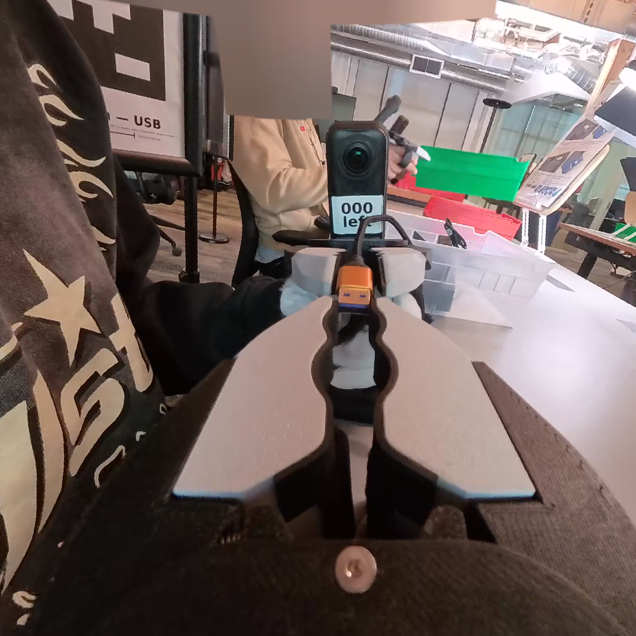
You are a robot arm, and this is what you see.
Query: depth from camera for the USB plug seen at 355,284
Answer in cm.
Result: About 14.4 centimetres.
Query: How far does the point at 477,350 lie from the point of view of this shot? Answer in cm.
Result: Somewhere near 42.0 centimetres.
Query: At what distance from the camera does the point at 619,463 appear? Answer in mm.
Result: Its depth is about 274 millimetres.
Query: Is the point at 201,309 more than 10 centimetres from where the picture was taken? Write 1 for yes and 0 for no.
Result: 1
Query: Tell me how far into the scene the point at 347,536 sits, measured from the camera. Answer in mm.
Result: Somewhere near 192 millimetres.
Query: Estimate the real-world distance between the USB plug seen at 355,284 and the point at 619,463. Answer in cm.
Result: It's about 30.8 centimetres.
